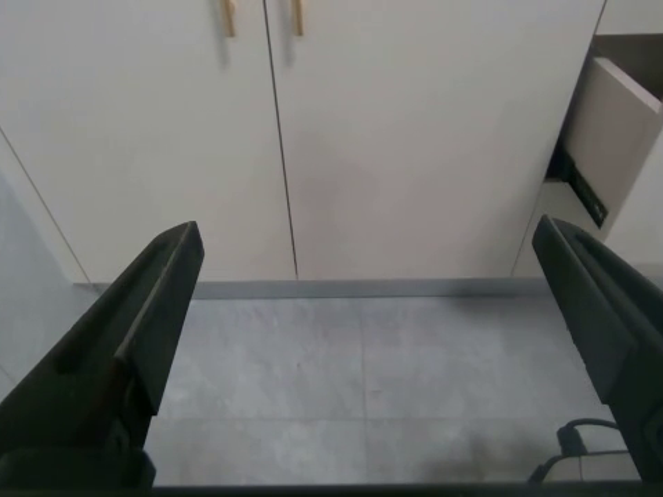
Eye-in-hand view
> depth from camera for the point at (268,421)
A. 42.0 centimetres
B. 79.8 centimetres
B. 79.8 centimetres
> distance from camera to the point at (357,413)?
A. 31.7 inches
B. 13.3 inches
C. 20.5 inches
A. 31.7 inches
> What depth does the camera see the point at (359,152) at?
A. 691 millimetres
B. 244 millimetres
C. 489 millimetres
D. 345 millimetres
A. 691 millimetres
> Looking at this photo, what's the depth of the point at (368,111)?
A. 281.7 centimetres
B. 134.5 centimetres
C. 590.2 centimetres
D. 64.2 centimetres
D. 64.2 centimetres
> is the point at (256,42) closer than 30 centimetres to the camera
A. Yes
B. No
B. No
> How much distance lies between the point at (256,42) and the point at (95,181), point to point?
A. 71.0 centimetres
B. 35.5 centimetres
B. 35.5 centimetres
